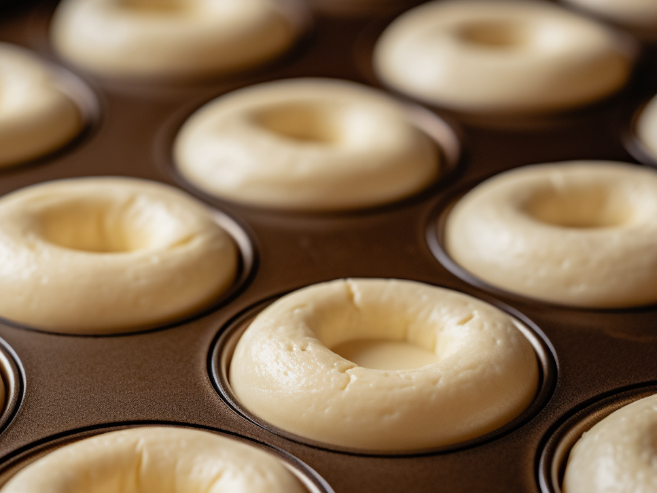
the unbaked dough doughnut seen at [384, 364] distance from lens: 350 mm
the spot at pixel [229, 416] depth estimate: 334 mm
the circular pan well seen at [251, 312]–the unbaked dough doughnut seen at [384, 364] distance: 32 mm
